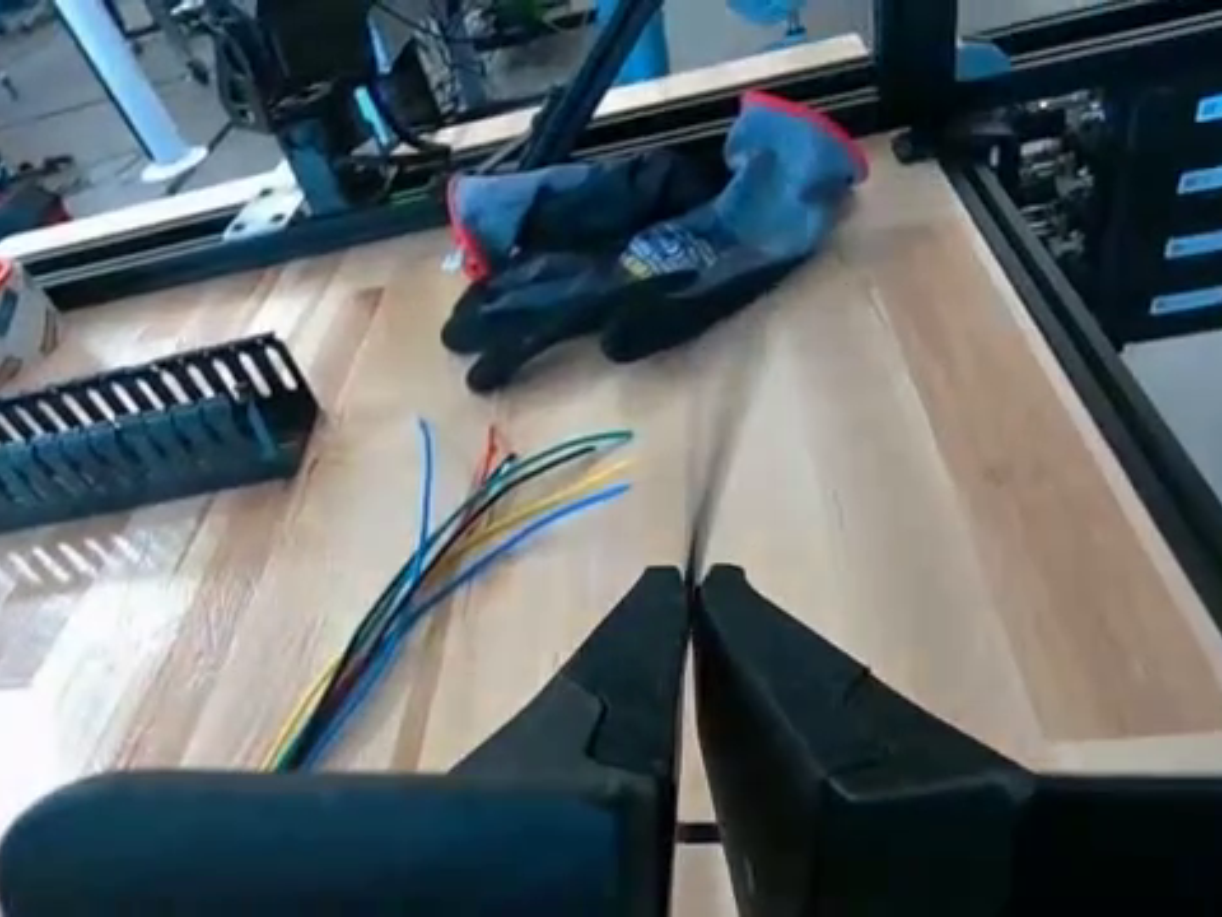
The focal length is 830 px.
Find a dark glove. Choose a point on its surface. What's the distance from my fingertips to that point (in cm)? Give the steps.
Where the fingertips would meet: at (685, 609), depth: about 11.0 cm
Dark glove: at (645, 294), depth: about 38.1 cm
Ahead = object depth - fingertip depth = 38.1 - 11.0 = 27.1 cm
Right of the fingertips: about 0.7 cm
Down from the fingertips: about -9.8 cm
Total distance = sqrt(ahead^2 + right^2 + down^2) = sqrt(27.1^2 + 0.7^2 + (-9.8)^2) = 28.8 cm
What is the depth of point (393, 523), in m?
0.338
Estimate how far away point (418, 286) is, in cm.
48.7
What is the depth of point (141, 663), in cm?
31.4
